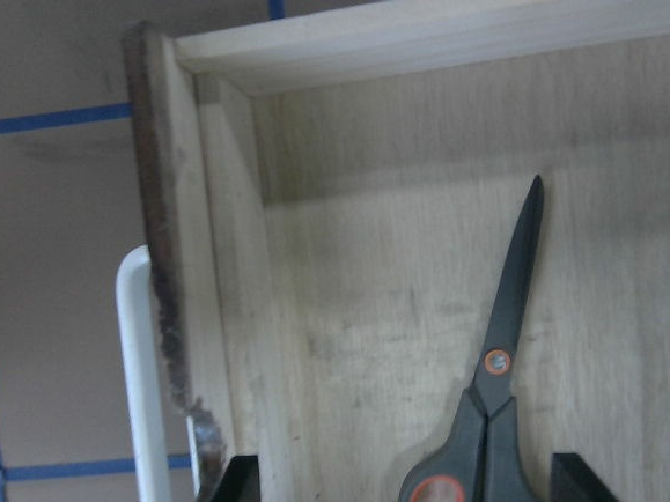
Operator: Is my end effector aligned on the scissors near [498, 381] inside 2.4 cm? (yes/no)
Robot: No.
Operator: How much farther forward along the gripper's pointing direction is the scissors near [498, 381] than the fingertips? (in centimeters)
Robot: 7.2 cm.
